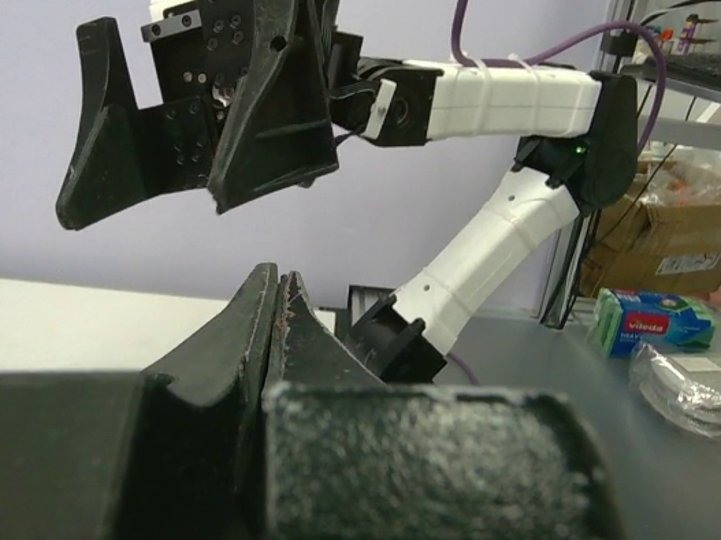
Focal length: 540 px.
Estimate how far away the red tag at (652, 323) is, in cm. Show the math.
Physical span ≈ 5.2 cm
Edges: (626, 321), (668, 325)
Span in the image = sqrt((668 - 626)^2 + (325 - 321)^2) = 42 px
Depth = focal length * physical span / span in the image = 540 * 5.2 / 42 = 66.9 cm
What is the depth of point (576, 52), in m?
0.69
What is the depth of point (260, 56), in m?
0.24
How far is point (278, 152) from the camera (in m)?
0.24
